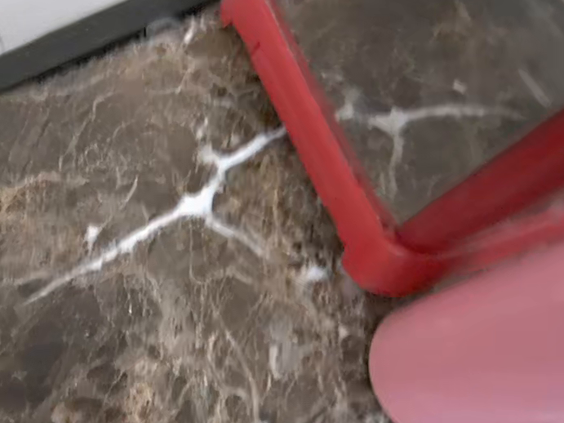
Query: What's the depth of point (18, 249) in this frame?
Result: 255 millimeters.
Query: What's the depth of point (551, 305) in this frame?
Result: 196 millimeters.
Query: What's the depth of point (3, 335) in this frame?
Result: 239 millimeters.
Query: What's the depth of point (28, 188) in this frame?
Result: 267 millimeters.
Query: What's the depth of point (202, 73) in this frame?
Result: 320 millimeters.
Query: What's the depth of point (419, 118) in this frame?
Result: 339 millimeters.
